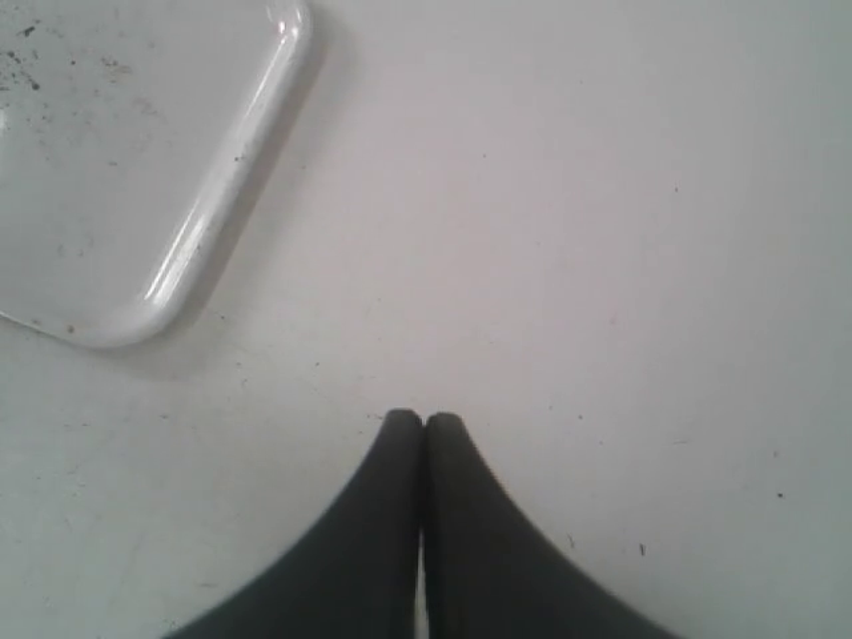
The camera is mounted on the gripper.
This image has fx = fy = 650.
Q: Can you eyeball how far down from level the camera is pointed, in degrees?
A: Approx. 76°.
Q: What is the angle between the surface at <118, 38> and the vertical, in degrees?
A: Approx. 89°.
